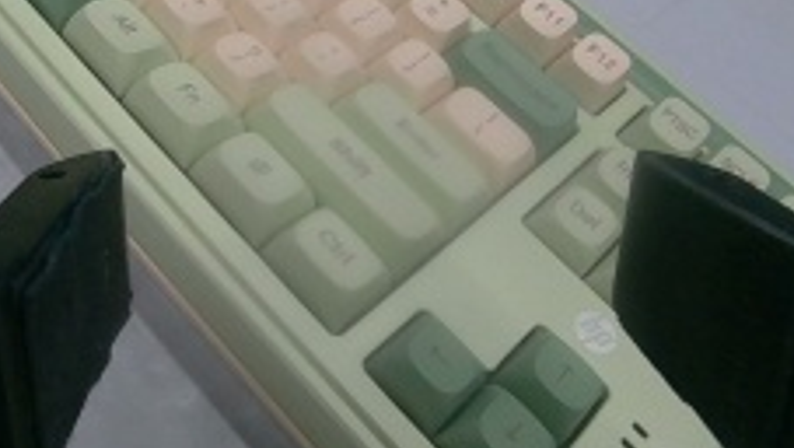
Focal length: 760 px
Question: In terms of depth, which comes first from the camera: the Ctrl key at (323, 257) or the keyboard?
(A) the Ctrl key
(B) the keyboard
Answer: (A) the Ctrl key

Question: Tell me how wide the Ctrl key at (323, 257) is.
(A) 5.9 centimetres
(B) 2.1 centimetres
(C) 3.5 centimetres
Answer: (B) 2.1 centimetres

